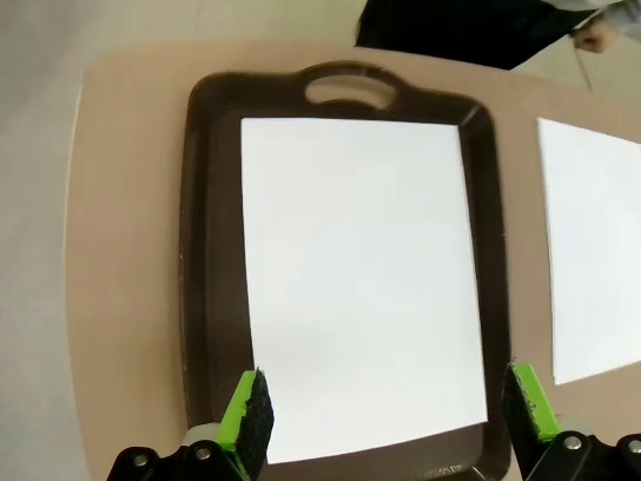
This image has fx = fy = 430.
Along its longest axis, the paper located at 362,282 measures 29.8 centimeters.
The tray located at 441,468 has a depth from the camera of 37.1 centimeters.
